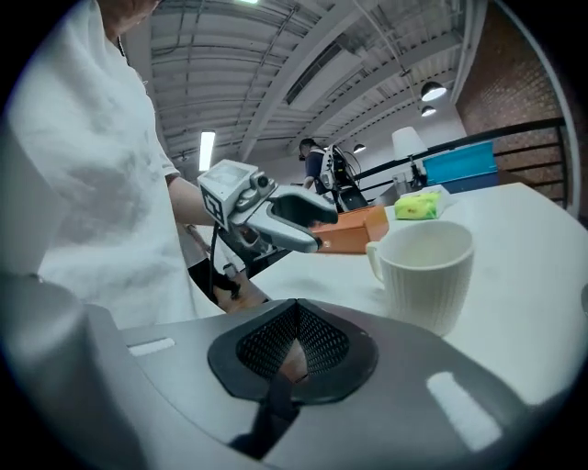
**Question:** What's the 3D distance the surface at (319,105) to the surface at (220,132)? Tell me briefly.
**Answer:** Taking depth into account, the surface at (319,105) and the surface at (220,132) are 2.512 m apart.

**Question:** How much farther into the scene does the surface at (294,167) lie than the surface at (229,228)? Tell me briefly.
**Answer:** The range offset of the surface at (294,167) beyond the surface at (229,228) is 4.562 m.

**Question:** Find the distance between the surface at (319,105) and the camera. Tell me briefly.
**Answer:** The camera sees the surface at (319,105) at a depth of 2.805 m.

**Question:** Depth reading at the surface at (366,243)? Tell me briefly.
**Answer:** The camera is separated from the surface at (366,243) by 0.291 m.

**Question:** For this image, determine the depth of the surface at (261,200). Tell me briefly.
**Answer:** In this image, the depth of the surface at (261,200) is roughly 0.197 m.

